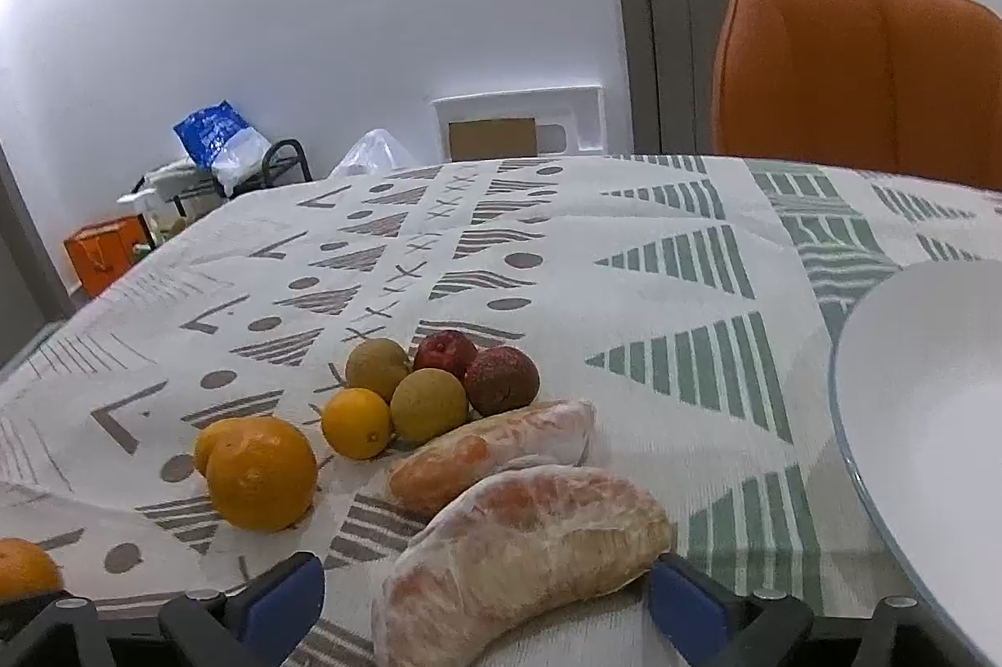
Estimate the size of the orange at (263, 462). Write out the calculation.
True size ≈ 3.7 cm
Opposite edges: (251, 529), (272, 417)
Size in the image = √((272 − 251)² + (529 − 417)²) = 114 px
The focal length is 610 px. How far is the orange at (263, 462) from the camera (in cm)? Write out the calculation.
Distance = focal length × true size / size in the image = 610 × 3.7 / 114 = 19.8 cm
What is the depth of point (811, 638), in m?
0.077
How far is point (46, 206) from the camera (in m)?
2.070
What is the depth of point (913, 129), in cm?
51.0
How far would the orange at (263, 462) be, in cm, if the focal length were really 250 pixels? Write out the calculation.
Distance = focal length × true size / size in the image = 250 × 3.7 / 114 = 8.1 cm
